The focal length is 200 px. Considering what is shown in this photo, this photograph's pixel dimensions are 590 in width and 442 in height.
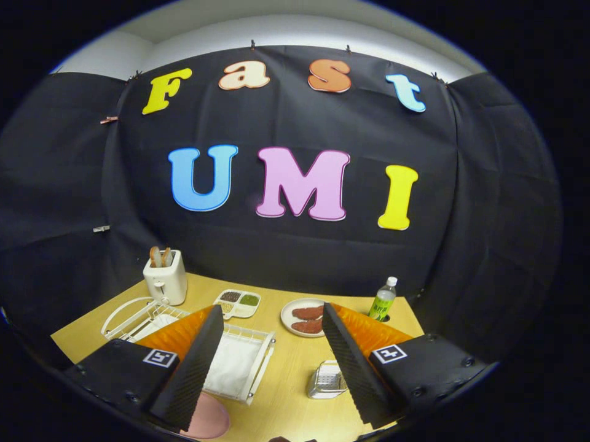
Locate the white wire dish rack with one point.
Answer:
(237, 363)

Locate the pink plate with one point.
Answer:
(207, 418)

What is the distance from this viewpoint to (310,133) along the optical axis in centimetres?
68.3

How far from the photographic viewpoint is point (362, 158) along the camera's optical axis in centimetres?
70.2

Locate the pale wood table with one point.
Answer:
[287, 393]

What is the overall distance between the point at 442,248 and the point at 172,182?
128.5 cm

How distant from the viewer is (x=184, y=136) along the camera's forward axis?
2.258 ft

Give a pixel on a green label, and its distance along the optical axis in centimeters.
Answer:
(380, 305), 49.9 centimeters

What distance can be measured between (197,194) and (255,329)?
0.622 meters

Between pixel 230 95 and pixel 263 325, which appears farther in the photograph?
pixel 230 95

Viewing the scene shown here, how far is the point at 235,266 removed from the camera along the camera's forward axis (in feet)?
2.677

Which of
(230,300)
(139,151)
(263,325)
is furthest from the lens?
(139,151)

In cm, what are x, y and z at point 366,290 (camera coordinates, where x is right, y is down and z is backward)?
(33.0, 35.0, -81.9)

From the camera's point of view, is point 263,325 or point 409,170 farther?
point 409,170

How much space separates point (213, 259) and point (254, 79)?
91.7cm

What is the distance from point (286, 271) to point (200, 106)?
2.930 ft

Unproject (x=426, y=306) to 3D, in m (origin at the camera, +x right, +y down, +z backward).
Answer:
(0.705, 0.489, -0.792)

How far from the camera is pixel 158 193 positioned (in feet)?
2.464

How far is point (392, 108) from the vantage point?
643 millimetres

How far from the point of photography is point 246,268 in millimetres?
816

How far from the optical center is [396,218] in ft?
2.466

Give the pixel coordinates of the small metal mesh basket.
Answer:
(326, 379)
